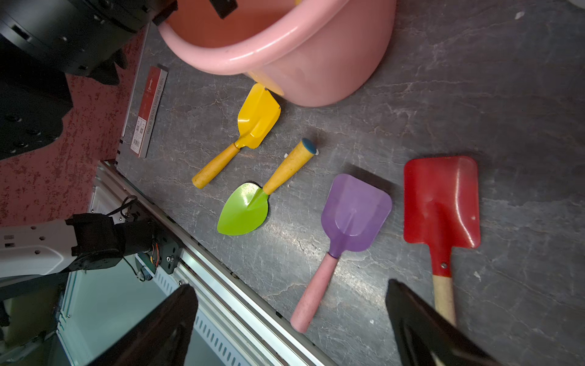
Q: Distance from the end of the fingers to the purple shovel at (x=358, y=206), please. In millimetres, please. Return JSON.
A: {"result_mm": 188}
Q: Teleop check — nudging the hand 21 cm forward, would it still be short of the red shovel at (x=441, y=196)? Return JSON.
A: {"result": false}
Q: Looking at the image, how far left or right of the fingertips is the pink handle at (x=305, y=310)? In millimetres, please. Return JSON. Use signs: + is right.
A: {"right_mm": 21}
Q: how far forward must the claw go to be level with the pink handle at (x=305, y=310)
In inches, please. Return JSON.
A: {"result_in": 4.1}
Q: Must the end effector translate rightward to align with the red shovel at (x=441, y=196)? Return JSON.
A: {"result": true}
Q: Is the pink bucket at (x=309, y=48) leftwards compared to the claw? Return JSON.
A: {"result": false}
